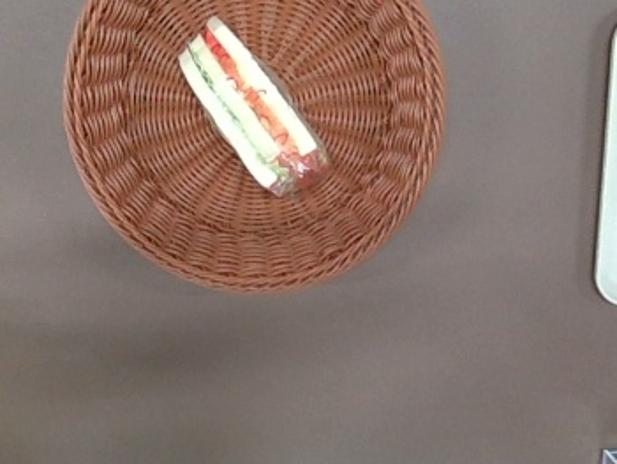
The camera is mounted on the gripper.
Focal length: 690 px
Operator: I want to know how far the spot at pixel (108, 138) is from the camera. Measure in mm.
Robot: I'd say 554 mm.
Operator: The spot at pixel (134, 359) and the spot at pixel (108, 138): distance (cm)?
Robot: Just about 21.1 cm.
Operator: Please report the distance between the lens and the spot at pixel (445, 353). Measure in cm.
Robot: Maybe 64.9 cm.
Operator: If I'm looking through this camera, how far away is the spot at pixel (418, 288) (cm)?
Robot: It's 63.1 cm away.
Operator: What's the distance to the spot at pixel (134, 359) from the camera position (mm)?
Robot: Its depth is about 635 mm.
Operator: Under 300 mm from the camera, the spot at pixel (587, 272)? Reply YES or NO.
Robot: NO
